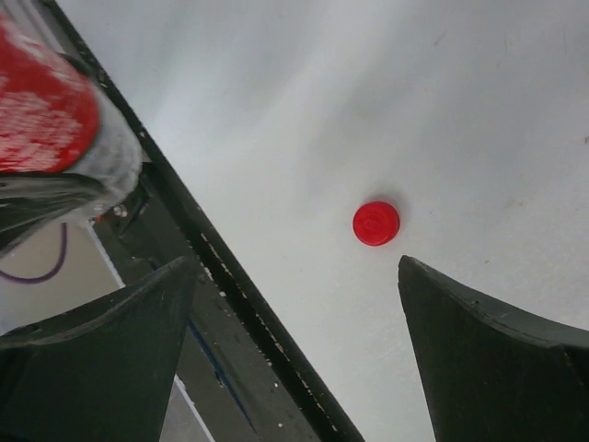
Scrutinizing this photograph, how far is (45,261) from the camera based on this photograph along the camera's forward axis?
18.89 inches

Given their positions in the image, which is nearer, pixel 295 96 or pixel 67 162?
pixel 67 162

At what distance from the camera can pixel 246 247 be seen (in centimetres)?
33.1

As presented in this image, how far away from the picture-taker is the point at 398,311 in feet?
0.87

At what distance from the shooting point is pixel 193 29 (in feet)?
1.11

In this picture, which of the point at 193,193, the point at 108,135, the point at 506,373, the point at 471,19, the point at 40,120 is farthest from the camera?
the point at 193,193

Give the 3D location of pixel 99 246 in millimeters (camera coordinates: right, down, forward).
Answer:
(-245, 28, 440)

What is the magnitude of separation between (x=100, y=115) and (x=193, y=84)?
9.17 inches

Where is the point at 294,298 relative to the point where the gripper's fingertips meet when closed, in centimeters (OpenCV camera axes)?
(-0.2, 4.8, 16.0)

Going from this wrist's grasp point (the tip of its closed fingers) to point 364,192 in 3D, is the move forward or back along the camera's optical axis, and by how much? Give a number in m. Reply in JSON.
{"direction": "forward", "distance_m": 0.119}

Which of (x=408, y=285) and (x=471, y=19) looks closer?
(x=408, y=285)

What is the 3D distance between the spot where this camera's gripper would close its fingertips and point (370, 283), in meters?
0.14

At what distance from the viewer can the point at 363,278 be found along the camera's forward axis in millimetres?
277

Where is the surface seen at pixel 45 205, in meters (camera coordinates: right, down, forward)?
(-0.100, -0.007, 0.140)

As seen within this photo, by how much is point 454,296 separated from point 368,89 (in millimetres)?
199

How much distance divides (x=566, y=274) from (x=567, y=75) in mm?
115

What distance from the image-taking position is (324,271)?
0.29m

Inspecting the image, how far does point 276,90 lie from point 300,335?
20.8 cm

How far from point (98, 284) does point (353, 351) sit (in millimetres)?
338

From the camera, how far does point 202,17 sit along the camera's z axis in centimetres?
33.0

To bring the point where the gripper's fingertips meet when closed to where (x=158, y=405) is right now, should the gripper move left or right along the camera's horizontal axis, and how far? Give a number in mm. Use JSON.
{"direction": "left", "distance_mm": 43}

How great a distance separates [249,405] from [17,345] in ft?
1.05

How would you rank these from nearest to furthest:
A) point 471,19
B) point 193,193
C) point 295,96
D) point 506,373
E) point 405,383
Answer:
point 506,373 < point 471,19 < point 405,383 < point 295,96 < point 193,193

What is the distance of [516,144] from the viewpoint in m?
0.22

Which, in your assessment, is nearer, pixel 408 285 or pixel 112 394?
pixel 112 394

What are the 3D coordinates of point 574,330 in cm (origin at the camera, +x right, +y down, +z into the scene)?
(5.7, 2.2, 7.4)

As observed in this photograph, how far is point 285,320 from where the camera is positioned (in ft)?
1.04
